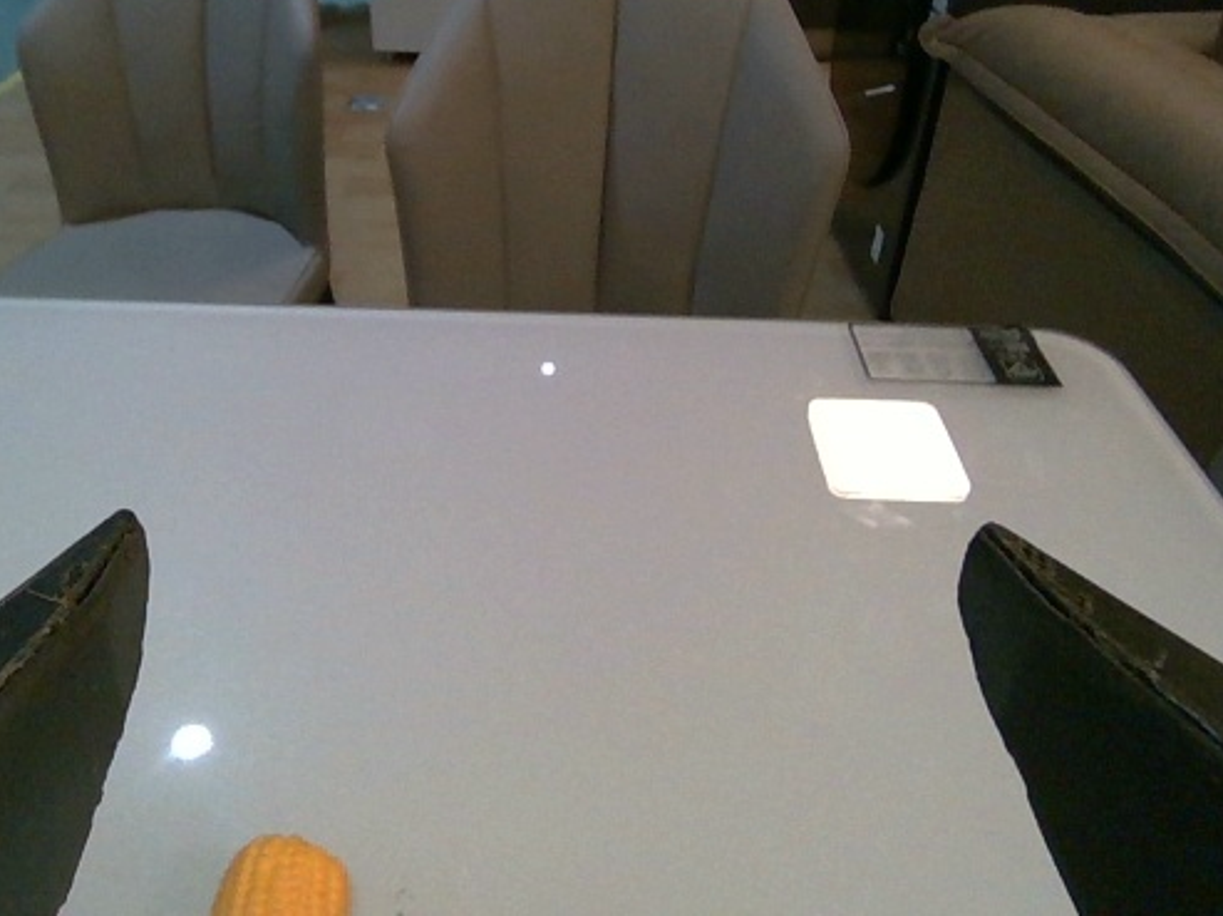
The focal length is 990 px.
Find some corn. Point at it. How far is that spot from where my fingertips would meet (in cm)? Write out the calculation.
Where the fingertips would meet: at (549, 553), depth ~ 10.0 cm
Corn: at (281, 877), depth ~ 36.1 cm
Ahead = object depth - fingertip depth = 36.1 - 10.0 = 26.1 cm
Right of the fingertips ~ -7.8 cm
Down from the fingertips ~ 17.8 cm
Distance = sqrt(ahead**2 + right**2 + down**2) = sqrt(26.1**2 + (-7.8)**2 + 17.8**2) = 32.5 cm
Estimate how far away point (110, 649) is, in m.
0.090
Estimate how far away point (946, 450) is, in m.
0.666
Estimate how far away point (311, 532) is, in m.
0.605
